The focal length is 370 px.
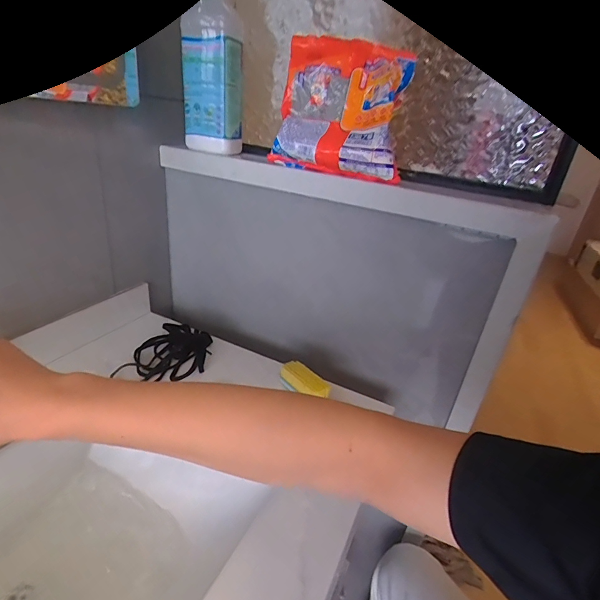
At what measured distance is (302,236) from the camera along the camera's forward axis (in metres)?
0.60

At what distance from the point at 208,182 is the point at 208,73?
16.1cm

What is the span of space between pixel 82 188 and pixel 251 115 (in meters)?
0.30

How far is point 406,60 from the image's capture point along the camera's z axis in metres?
0.49

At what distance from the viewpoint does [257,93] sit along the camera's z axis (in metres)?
0.62

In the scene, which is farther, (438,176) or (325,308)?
(325,308)

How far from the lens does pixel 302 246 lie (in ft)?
1.99

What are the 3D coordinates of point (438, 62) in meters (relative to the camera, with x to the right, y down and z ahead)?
(0.177, -0.303, 0.473)

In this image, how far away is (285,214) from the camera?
59.2 cm

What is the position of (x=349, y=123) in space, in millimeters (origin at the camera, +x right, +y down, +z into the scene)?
(70, -251, 526)

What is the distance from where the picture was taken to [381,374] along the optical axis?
63.9cm

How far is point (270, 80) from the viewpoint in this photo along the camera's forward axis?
60.5cm

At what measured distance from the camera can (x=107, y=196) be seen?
578 millimetres

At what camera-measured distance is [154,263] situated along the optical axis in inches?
27.98

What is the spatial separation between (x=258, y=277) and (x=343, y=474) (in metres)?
0.46

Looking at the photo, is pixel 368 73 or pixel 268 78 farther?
pixel 268 78

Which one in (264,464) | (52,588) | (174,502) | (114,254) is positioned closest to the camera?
(264,464)

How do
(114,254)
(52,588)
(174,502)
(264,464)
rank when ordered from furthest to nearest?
(114,254)
(174,502)
(52,588)
(264,464)

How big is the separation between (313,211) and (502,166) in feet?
0.85

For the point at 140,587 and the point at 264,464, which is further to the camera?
the point at 140,587

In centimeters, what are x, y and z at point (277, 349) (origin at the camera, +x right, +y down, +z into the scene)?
(-4.5, 9.7, 72.5)

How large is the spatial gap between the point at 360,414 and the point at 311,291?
1.198 feet

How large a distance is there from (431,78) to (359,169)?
0.14 metres
